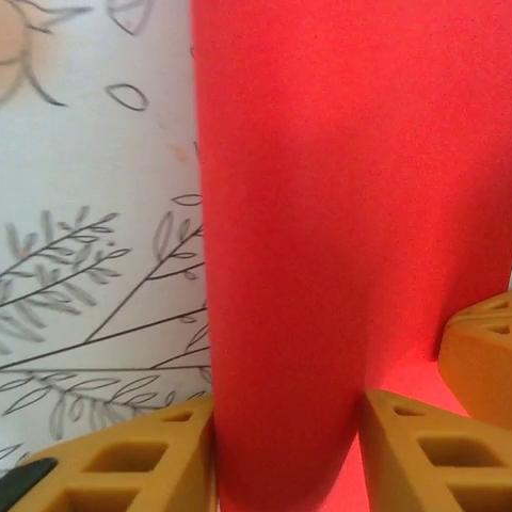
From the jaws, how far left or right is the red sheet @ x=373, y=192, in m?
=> 0.016 metres right, more or less.
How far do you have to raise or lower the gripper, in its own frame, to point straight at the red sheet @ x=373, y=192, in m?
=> Go 0.047 metres up.
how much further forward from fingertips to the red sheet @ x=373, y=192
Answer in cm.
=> 1.1 centimetres from the fingertips.
